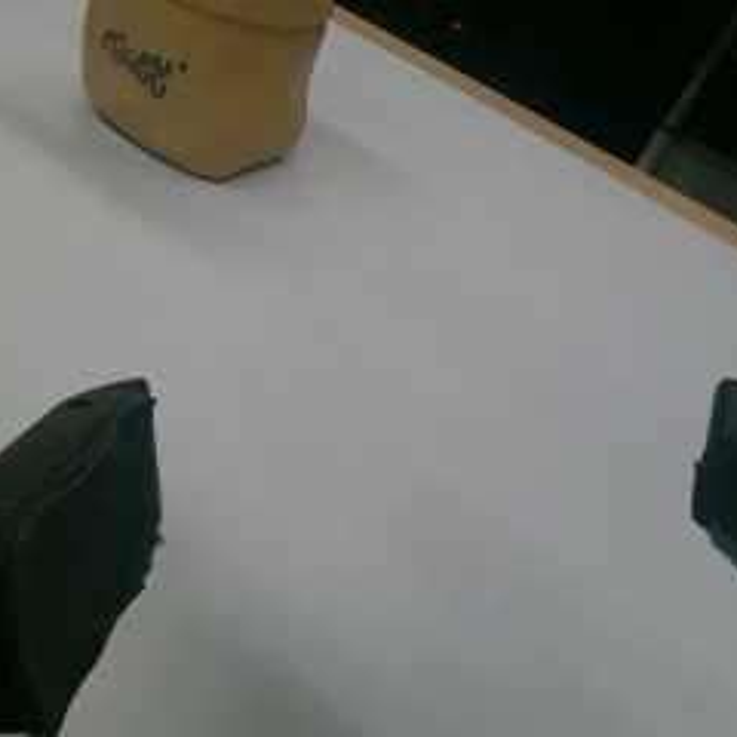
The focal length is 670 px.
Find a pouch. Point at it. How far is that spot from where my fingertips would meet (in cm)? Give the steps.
Where the fingertips would meet: at (425, 419), depth ≈ 11.2 cm
Pouch: at (201, 78), depth ≈ 22.0 cm
Ahead = object depth − fingertip depth = 22.0 − 11.2 = 10.8 cm
Right of the fingertips ≈ -6.5 cm
Down from the fingertips ≈ -10.5 cm
Straight-line distance = √(ahead² + right² + down²) = √(10.8² + (-6.5)² + (-10.5)²) = 16.4 cm
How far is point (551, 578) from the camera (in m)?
0.16
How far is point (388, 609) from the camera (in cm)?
14.5
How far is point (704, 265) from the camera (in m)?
0.33
